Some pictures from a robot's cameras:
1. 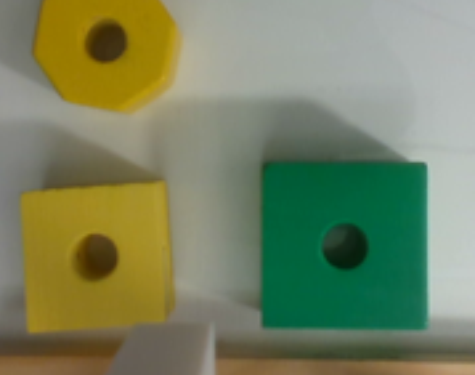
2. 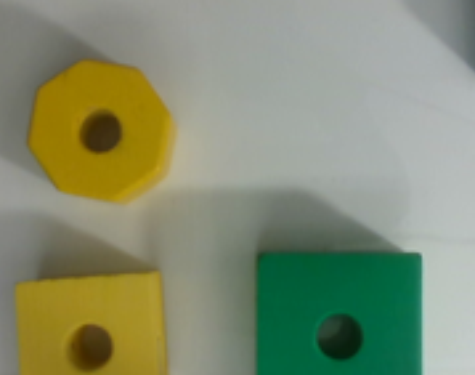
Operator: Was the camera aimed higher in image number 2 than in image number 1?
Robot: yes
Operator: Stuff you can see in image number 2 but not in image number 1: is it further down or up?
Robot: up
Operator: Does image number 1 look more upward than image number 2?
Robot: no
